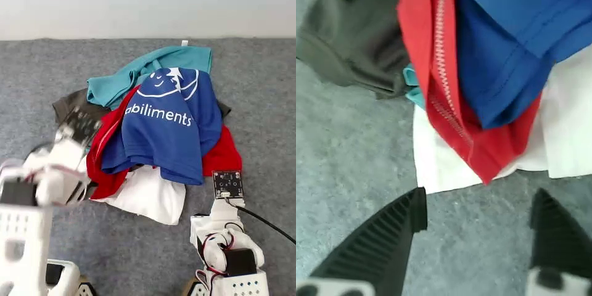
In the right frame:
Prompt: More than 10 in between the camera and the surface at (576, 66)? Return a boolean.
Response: False

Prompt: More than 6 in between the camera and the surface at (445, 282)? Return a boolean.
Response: True

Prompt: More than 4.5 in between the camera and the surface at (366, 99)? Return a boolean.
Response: True

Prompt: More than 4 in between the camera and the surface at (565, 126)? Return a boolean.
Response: True

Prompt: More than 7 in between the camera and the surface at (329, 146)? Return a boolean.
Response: True

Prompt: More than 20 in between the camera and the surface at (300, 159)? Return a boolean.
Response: False

